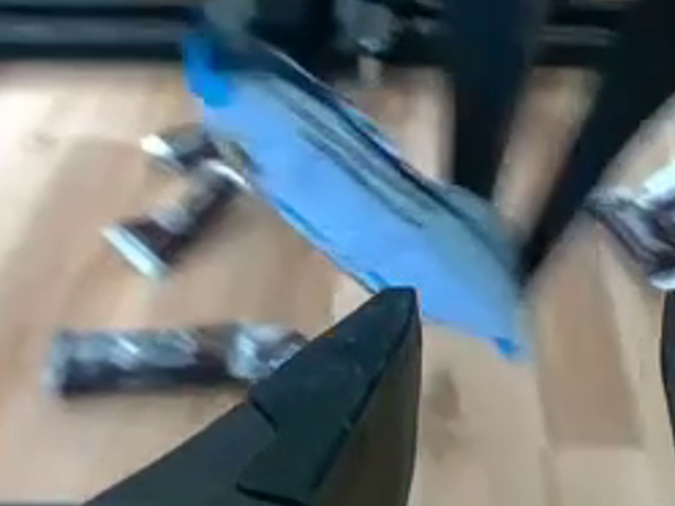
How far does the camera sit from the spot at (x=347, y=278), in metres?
around 0.439 m

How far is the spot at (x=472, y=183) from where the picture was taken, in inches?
around 6.5 in

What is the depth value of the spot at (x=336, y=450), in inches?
around 2.7 in

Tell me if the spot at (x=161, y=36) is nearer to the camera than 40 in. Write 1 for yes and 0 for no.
1

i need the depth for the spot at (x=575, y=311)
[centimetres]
around 40.9 cm

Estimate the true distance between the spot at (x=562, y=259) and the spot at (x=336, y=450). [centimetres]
around 38.7 cm

